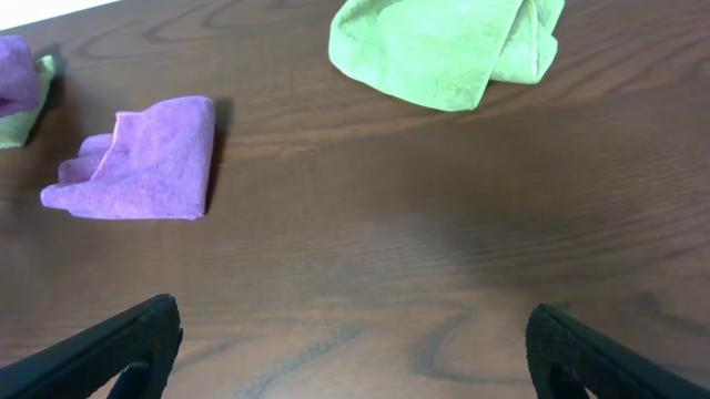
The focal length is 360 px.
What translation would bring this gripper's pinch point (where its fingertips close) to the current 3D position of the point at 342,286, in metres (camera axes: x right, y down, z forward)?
(-0.008, 0.041, 0.214)

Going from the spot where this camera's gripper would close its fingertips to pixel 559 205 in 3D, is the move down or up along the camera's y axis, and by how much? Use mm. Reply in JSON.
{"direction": "up", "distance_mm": 29}

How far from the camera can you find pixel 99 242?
0.376m

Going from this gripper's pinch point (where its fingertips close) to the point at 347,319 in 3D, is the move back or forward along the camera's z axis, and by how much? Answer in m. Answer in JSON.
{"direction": "forward", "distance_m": 0.201}

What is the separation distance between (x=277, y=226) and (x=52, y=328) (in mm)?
240

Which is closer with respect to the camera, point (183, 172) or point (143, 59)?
point (183, 172)

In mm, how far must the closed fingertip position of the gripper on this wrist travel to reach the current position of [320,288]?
222

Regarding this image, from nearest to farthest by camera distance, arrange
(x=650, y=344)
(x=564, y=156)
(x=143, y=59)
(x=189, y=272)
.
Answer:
(x=650, y=344)
(x=564, y=156)
(x=189, y=272)
(x=143, y=59)

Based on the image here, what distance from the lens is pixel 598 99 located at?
1.099 feet

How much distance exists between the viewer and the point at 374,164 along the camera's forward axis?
1.153 feet

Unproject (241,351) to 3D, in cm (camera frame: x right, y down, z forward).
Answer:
(-9.3, 12.9, 30.1)

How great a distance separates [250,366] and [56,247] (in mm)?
266

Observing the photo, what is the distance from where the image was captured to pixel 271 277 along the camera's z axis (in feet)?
1.063

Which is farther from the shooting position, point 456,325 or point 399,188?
point 399,188

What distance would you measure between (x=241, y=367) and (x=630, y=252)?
12.74 inches

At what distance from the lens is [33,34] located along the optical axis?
0.567 m

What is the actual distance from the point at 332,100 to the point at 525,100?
196 millimetres

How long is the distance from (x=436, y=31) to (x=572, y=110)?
15.1 centimetres

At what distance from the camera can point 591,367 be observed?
0.233ft

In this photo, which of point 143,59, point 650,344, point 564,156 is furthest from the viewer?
point 143,59

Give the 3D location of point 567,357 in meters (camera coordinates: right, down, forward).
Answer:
(0.047, 0.035, 0.078)

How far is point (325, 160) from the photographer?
1.196ft

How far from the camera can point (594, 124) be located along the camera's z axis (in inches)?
12.81

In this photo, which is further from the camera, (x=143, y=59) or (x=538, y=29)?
(x=143, y=59)

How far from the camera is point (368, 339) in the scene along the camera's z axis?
286mm

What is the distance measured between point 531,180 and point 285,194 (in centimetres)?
22.8

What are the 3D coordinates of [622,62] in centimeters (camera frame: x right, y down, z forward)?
(26.4, -13.2, 34.7)
